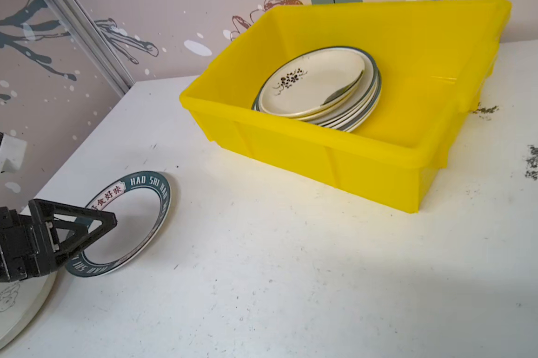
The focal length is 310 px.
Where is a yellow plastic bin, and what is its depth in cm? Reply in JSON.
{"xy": [430, 43], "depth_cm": 42.0}
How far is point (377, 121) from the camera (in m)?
0.44
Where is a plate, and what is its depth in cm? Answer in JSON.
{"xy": [315, 80], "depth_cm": 47.0}
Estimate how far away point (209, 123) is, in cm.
46.4
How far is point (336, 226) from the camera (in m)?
0.36
